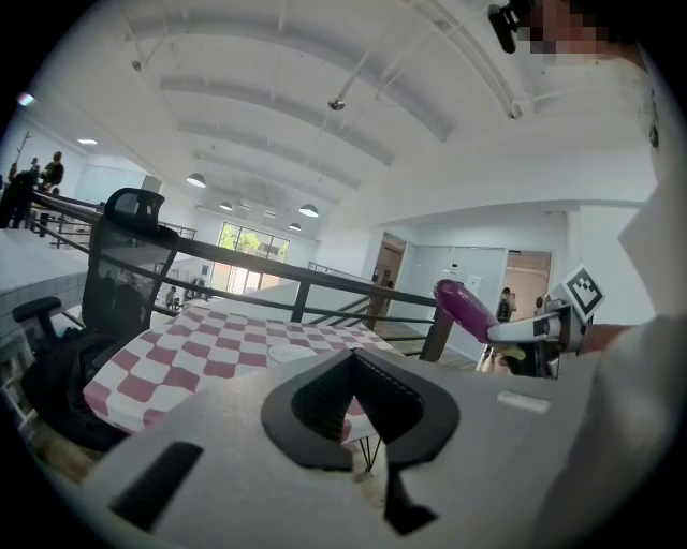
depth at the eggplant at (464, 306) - 0.19 meters.
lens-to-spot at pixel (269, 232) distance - 5.72 meters.
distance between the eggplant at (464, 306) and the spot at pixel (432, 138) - 3.48 meters.
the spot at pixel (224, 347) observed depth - 0.42 meters.
